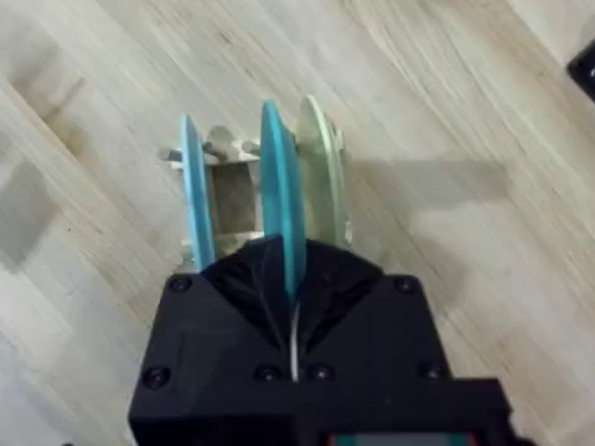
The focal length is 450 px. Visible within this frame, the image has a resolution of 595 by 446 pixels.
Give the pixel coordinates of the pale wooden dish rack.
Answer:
[222, 203]

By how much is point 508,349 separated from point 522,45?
0.750 feet

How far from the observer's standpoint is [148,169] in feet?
1.13

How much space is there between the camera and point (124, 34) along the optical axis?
33.5 cm

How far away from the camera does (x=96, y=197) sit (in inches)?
13.60

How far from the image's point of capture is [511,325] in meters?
0.35

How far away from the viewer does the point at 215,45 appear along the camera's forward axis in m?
0.34

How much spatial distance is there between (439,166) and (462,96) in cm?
5.4

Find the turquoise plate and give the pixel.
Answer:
(277, 186)

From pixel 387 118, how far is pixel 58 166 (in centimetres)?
25.2

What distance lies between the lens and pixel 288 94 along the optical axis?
1.106ft

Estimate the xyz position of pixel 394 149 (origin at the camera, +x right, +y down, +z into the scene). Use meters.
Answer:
(0.073, -0.055, 0.340)

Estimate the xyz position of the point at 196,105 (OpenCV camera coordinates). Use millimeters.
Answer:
(-76, -88, 339)

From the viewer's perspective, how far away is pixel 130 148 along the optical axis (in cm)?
34.2

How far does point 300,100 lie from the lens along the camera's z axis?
13.30 inches

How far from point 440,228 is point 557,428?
0.18 metres
